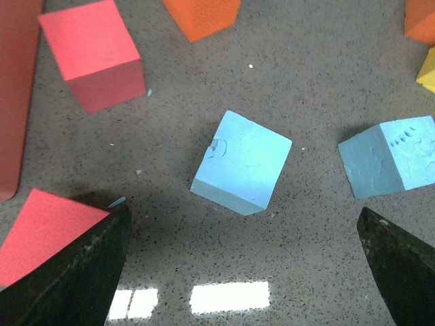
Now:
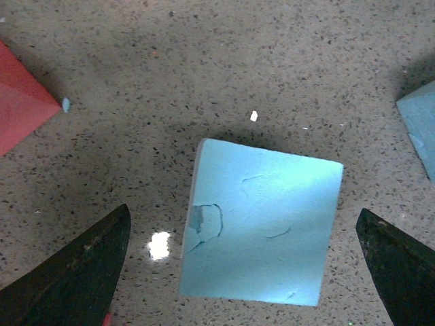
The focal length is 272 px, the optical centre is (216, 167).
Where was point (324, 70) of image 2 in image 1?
[297, 116]
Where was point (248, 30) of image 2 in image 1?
[258, 84]
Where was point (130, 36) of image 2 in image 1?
[194, 70]
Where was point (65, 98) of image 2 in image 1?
[150, 89]
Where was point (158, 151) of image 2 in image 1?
[191, 131]
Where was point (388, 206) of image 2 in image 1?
[326, 206]
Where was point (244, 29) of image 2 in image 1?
[256, 83]
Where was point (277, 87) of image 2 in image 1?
[268, 117]
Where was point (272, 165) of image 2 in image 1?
[257, 131]
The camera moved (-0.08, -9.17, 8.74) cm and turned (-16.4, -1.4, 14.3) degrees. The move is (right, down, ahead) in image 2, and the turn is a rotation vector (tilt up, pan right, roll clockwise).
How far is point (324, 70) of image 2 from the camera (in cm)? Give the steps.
Same point in image 1: (297, 116)
Lens distortion: small
Without the rotation = (297, 116) rotated by (16.4, 1.4, -14.3) degrees = (287, 6)
Shift in y = 6 - 70 = -64 px
Pixels from centre = 6 - 167 = -161 px
Depth = (focal length · move down - pixels from centre · move ahead) / shift = (272 · (-9.17) - (-161) · 8.74) / (-64) = (-2494.24 - (-1407.14)) / (-64) = -1087.1 / (-64) = 17.0 cm
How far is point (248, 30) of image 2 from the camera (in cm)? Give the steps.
Same point in image 1: (258, 84)
Lens distortion: small
Without the rotation = (258, 84) rotated by (16.4, 1.4, -14.3) degrees = (236, -22)
Shift in y = -22 - 30 = -52 px
Pixels from centre = -22 - 167 = -189 px
Depth = (focal length · move down - pixels from centre · move ahead) / shift = (272 · (-9.17) - (-189) · 8.74) / (-52) = (-2494.24 - (-1651.86)) / (-52) = -842.38 / (-52) = 16.2 cm
